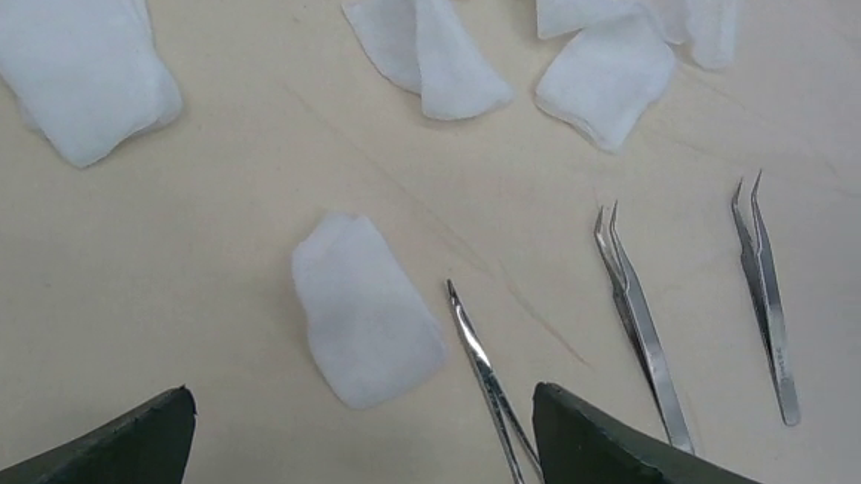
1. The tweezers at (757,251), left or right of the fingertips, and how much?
Right 18.2cm
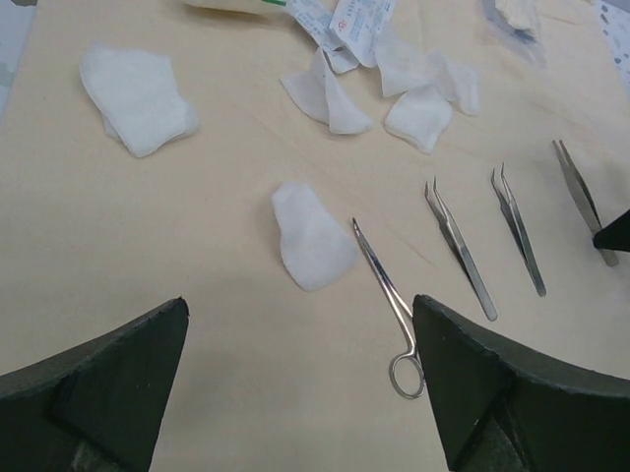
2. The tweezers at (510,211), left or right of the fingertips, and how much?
Right 17.5cm
